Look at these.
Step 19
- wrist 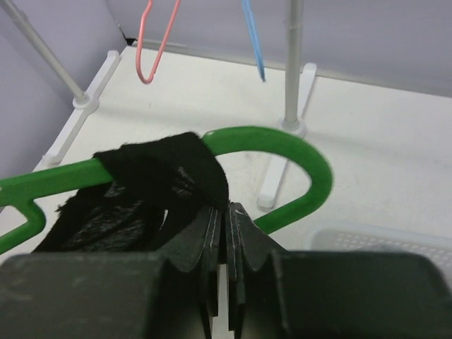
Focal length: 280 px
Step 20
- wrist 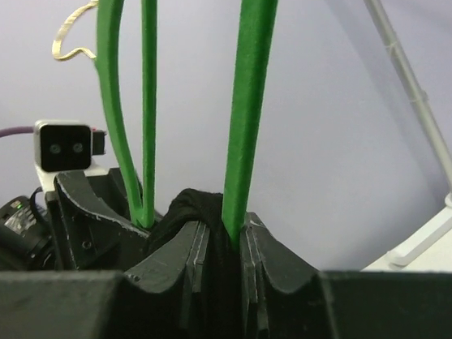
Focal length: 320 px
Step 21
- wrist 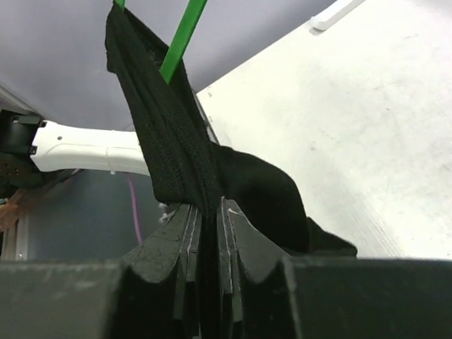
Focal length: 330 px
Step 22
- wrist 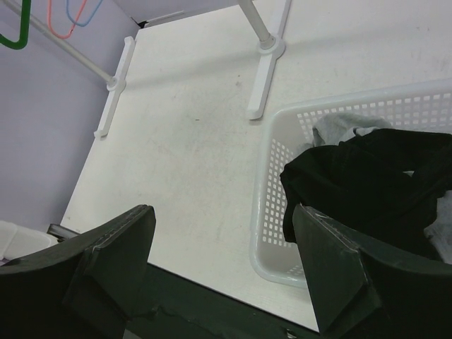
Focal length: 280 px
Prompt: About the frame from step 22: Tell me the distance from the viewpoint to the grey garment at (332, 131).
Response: 389 mm

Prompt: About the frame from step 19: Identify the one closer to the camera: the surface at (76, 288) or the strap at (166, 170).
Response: The surface at (76, 288)

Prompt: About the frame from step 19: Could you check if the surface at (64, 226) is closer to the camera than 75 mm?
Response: No

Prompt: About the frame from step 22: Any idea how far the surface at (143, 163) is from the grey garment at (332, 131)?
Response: 492 mm

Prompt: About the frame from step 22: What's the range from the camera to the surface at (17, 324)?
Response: 55 mm

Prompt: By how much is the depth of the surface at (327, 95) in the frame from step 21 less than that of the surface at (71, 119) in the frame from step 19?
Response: 98 mm

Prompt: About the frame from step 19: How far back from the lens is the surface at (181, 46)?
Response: 800 mm

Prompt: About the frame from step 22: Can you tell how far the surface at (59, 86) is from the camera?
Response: 802 mm

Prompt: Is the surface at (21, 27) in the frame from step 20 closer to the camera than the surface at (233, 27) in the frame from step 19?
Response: Yes

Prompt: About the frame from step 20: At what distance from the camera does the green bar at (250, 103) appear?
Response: 92 mm

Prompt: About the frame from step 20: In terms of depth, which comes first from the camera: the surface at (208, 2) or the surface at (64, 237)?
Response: The surface at (64, 237)

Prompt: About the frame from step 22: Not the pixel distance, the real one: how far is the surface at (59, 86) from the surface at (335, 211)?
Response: 838 mm

